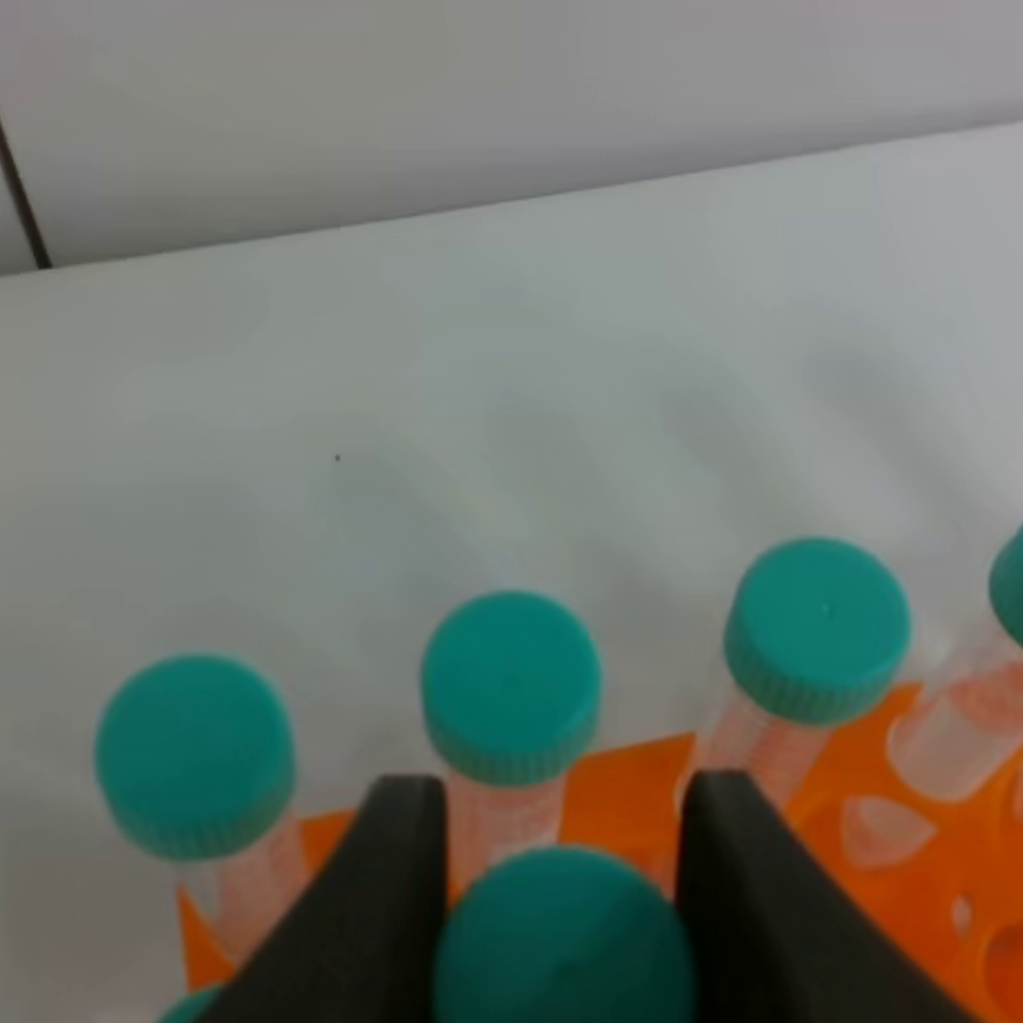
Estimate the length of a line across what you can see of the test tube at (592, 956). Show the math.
Physical size: about 1.9 cm
Edge pixels: (436, 956), (690, 956)
Apparent size = 690 - 436 = 254 px
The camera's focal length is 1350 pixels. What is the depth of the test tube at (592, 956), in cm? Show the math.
Distance = focal length * physical size / apparent size = 1350 * 1.9 / 254 = 10.1 cm
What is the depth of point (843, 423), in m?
0.319
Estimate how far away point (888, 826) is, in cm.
21.2
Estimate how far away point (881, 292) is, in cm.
34.2
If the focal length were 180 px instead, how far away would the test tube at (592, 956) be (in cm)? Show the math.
Distance = focal length * physical size / apparent size = 180 * 1.9 / 254 = 1.3 cm
